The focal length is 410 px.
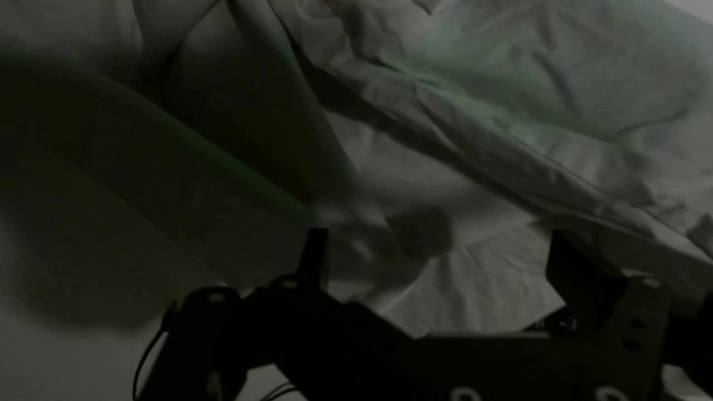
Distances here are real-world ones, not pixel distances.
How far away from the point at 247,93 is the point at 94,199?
0.193 meters

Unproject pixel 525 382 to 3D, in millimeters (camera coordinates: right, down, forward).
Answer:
(33, 36, 82)

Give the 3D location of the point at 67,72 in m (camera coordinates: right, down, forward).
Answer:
(-0.176, -0.079, 0.247)

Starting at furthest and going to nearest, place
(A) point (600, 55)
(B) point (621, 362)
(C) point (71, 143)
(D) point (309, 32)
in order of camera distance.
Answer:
(C) point (71, 143)
(D) point (309, 32)
(A) point (600, 55)
(B) point (621, 362)

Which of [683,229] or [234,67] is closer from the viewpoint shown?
[683,229]

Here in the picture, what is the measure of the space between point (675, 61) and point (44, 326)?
1.853 feet

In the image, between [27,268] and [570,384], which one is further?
[27,268]

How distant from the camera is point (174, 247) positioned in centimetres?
34.6

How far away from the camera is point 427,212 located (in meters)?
0.225

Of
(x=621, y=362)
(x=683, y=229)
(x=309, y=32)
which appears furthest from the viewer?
(x=309, y=32)

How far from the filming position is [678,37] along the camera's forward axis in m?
0.177

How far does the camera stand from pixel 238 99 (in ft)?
0.789

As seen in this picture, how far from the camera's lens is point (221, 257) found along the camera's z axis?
290 mm

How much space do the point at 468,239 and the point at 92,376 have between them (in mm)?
460

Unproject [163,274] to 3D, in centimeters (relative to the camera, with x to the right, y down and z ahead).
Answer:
(-17.3, 6.4, 36.3)

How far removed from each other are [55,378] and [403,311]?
17.08 inches

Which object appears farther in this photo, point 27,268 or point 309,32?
point 27,268

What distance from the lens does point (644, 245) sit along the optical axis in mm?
207

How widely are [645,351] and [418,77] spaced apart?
0.516ft

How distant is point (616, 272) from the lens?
0.126m

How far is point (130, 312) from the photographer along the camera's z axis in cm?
39.6

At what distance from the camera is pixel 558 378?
0.083m

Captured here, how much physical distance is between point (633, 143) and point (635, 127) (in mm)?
11
